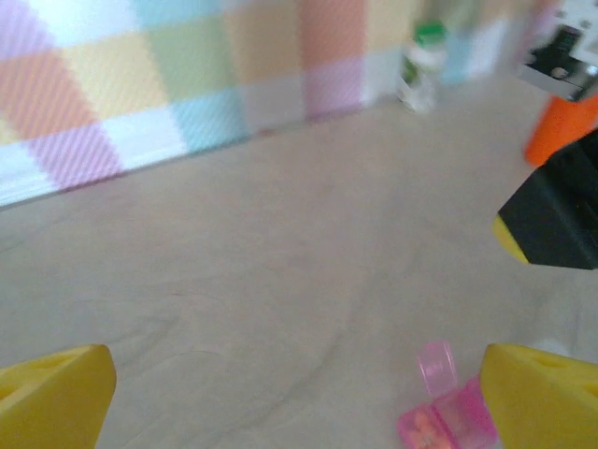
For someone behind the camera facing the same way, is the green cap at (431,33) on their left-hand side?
no
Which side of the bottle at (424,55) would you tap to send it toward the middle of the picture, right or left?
right
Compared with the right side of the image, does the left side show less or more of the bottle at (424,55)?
less
